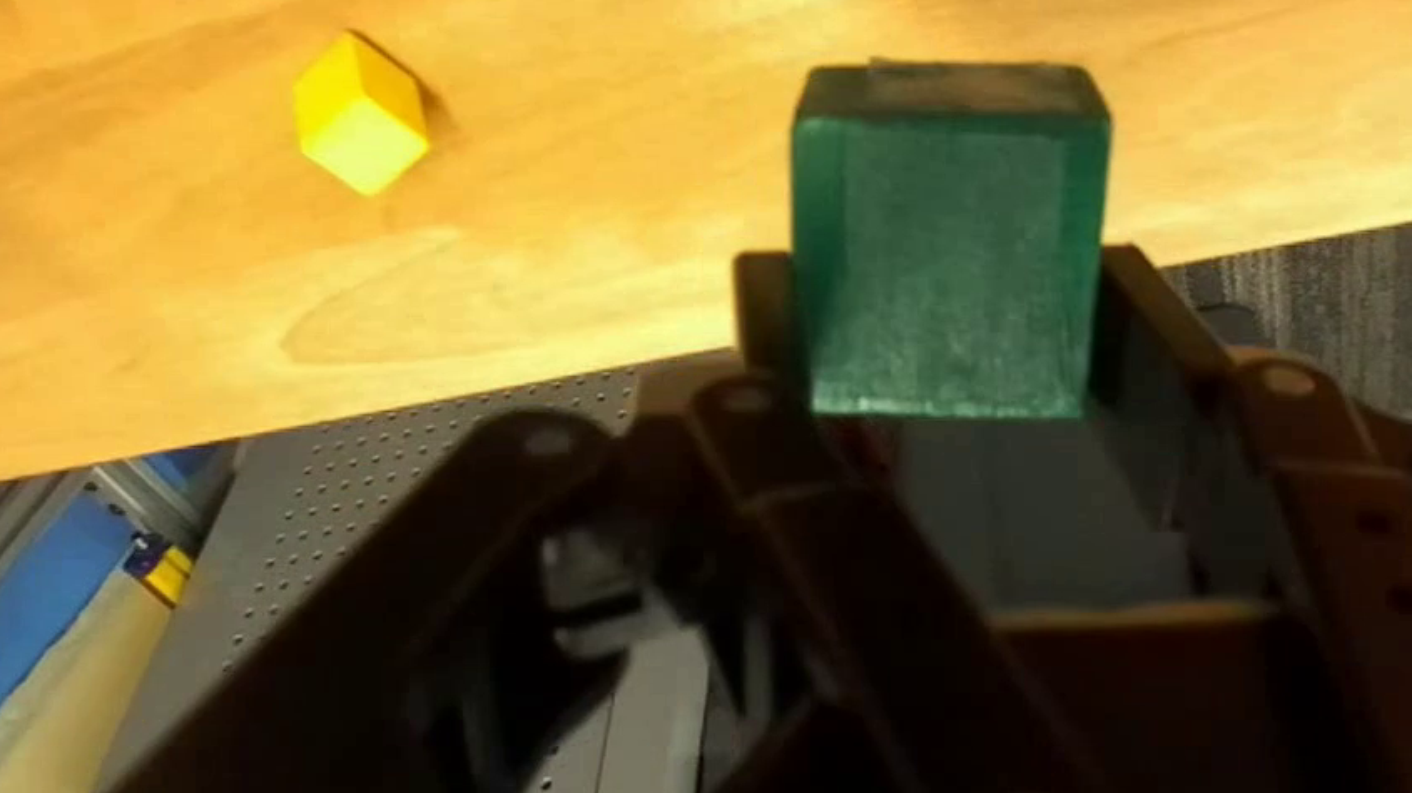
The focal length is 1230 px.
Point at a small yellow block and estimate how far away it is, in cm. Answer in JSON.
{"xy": [361, 117], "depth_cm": 30.0}
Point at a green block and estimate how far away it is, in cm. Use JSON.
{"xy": [949, 241], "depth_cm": 14.4}
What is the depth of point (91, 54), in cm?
32.0
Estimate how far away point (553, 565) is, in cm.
10.7
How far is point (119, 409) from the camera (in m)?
0.422
